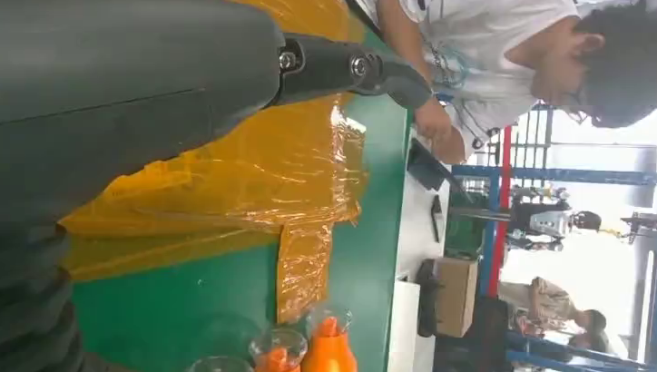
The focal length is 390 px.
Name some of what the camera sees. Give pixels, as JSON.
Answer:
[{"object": "sheet", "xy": [252, 175]}]

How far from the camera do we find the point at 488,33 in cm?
73.7

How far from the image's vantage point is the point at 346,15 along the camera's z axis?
0.548 metres

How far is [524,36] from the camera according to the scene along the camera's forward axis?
714 mm

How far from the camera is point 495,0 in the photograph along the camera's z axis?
0.697 metres
